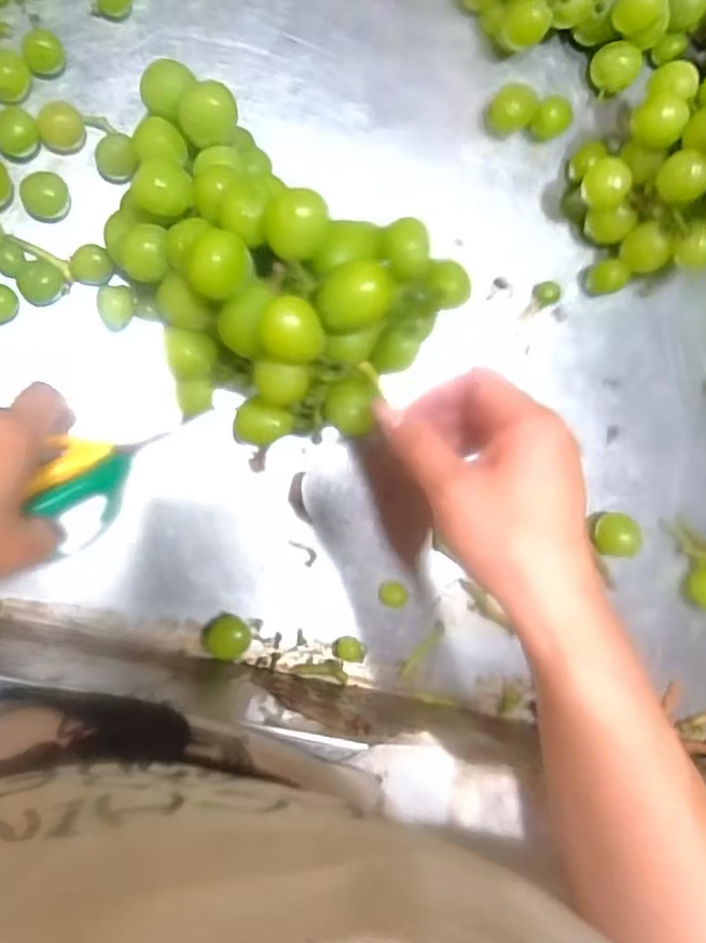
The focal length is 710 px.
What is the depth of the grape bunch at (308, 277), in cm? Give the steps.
Endpoints: (142, 73), (467, 300)
Actual span ≈ 18.7 cm
Span in pixels = √((467 - 142)² + (300 - 73)²) = 396 px
Distance from the camera = focal length · actual span / span in pixels = 710 · 18.7 / 396 = 33.5 cm
